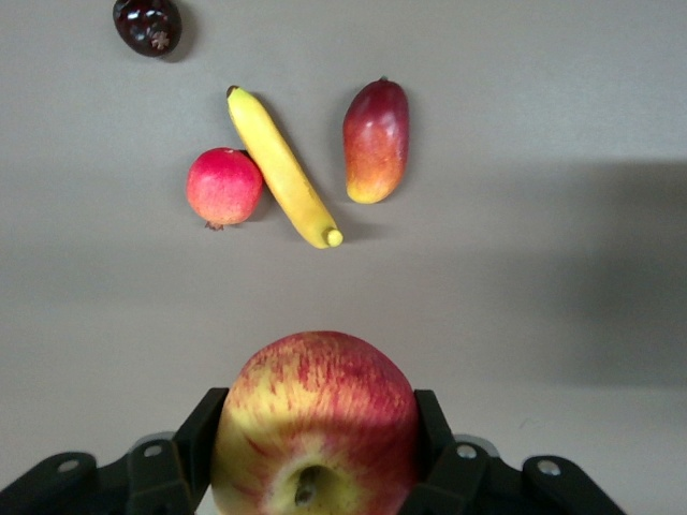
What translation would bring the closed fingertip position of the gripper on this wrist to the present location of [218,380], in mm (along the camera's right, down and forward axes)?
(-158, 93, 379)

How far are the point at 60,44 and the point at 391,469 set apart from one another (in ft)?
1.771

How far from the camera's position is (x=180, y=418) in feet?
1.843

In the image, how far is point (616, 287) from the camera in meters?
0.484

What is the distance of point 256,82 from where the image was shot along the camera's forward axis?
17.49 inches

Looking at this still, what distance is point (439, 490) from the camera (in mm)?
89

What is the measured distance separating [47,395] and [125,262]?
0.765 ft

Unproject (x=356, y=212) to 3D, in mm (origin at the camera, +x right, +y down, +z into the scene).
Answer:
(11, -56, 477)

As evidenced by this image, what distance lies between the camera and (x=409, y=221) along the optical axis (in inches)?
18.74

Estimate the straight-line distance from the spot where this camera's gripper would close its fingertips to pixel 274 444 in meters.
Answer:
0.043

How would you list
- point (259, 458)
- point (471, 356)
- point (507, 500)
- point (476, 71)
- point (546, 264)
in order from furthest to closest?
point (471, 356)
point (546, 264)
point (476, 71)
point (259, 458)
point (507, 500)

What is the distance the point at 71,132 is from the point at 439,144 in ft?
1.358

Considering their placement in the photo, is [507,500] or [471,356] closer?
[507,500]

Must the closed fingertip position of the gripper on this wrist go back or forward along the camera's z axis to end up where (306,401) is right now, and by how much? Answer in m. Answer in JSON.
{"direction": "back", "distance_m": 0.036}

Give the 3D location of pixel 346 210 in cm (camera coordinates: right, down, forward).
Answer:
(-0.1, -5.9, 47.7)

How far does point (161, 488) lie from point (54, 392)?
60.4 centimetres

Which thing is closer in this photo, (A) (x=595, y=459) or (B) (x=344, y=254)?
(B) (x=344, y=254)

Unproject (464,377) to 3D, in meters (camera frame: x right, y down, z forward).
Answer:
(0.148, 0.145, 0.524)

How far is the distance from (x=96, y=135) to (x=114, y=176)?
0.157 ft

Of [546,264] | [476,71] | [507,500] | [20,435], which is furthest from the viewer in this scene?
[20,435]

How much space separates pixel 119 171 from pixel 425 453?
0.479 m

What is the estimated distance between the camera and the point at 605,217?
0.464 m

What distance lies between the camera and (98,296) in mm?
519

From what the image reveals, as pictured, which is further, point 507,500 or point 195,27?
point 195,27

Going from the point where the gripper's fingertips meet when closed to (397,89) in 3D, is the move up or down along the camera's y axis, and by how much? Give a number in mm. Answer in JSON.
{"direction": "up", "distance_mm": 229}

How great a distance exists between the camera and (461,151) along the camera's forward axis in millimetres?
453

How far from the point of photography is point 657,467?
54.7 centimetres
